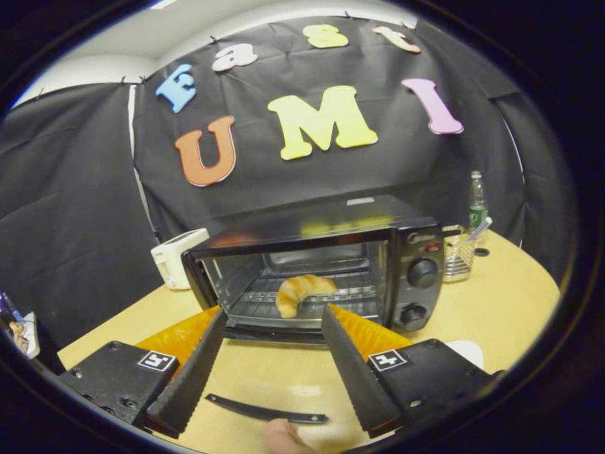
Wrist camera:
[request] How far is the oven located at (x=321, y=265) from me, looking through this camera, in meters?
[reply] 0.467
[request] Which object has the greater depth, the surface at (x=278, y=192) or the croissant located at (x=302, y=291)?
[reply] surface at (x=278, y=192)
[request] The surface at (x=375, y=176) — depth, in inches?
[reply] 26.3
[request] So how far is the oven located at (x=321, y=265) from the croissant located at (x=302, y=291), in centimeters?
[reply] 13.0
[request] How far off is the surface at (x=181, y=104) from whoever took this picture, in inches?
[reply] 29.1
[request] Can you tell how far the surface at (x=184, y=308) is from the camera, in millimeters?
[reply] 433
